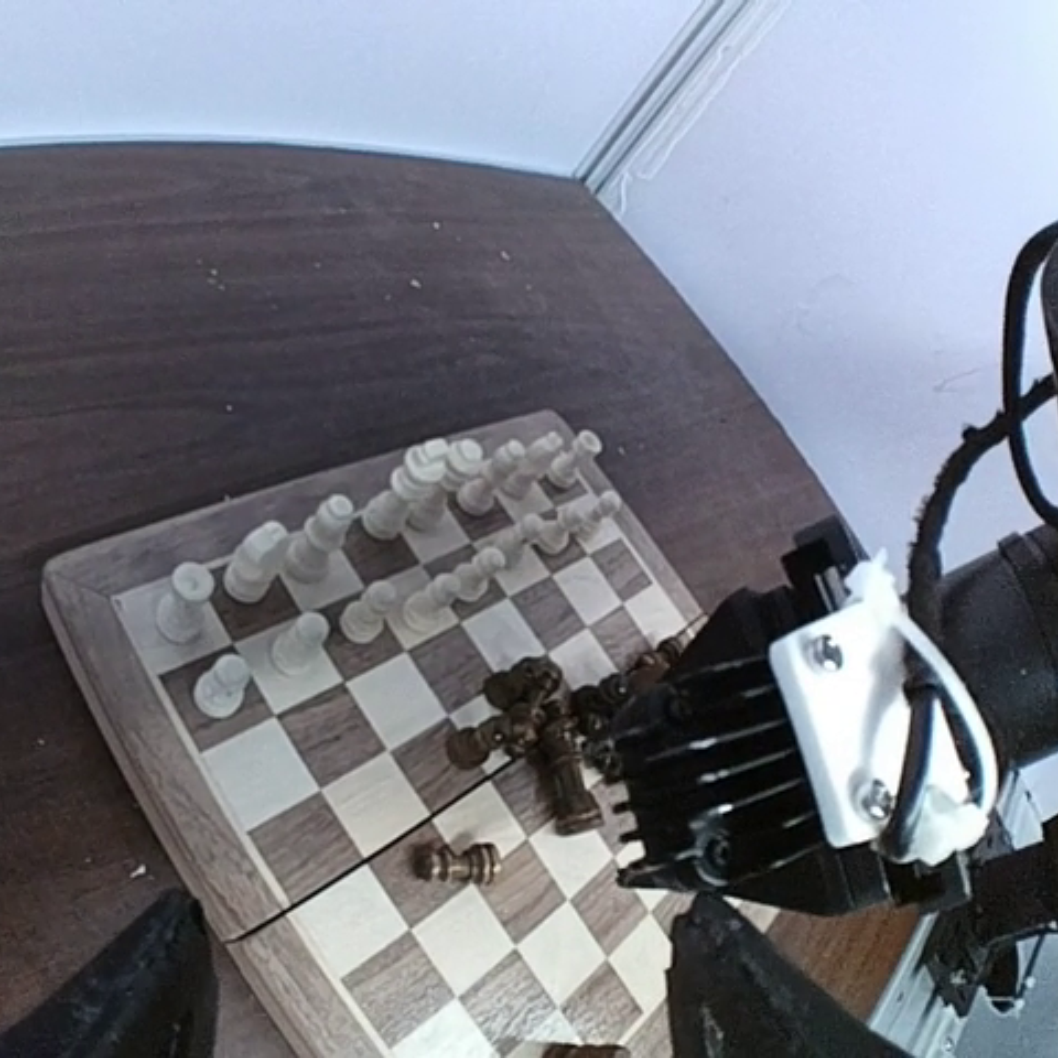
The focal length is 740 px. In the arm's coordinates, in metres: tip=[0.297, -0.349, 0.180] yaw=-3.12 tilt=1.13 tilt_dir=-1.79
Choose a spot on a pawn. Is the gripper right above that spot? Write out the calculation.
Pawn: pixel (296, 649)
Going straight down, the gripper lands at: (216, 977)
Error right in the image ~ 0.005 m
Error up in the image ~ 0.110 m
Image right, in the arm's axes = (cos(yaw), sin(yaw)) = (cos(-3.12), sin(-3.12)) = (-1.000, -0.022)
Image up, in the arm's axes = (-sin(yaw), cos(yaw)) = (0.022, -1.000)
Move = error right * image right + error up * image up = 0.005 * (-1.000, -0.022) + 0.110 * (0.022, -1.000) = (-0.003, -0.110) m
New position = tip + move = (0.297, -0.349) + (-0.003, -0.110) = (0.294, -0.459) m
Length of the move = sqrt((-0.003)**2 + (-0.110)**2) = 0.110 m
Lined up (within 0.02 m)? 0.110 >= 0.02, so no
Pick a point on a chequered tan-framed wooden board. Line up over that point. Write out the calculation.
Chequered tan-framed wooden board: pixel (292, 805)
Going straight down, the gripper lands at: (216, 977)
Error right in the image ~ 0.013 m
Error up in the image ~ 0.059 m
Image right, in the arm's axes = (cos(yaw), sin(yaw)) = (cos(-3.12), sin(-3.12)) = (-1.000, -0.022)
Image up, in the arm's axes = (-sin(yaw), cos(yaw)) = (0.022, -1.000)
Move = error right * image right + error up * image up = 0.013 * (-1.000, -0.022) + 0.059 * (0.022, -1.000) = (-0.012, -0.059) m
New position = tip + move = (0.297, -0.349) + (-0.012, -0.059) = (0.285, -0.408) m
Length of the move = sqrt((-0.012)**2 + (-0.059)**2) = 0.060 m
Lined up to begin with (within 0.02 m)? 0.060 >= 0.02, so no
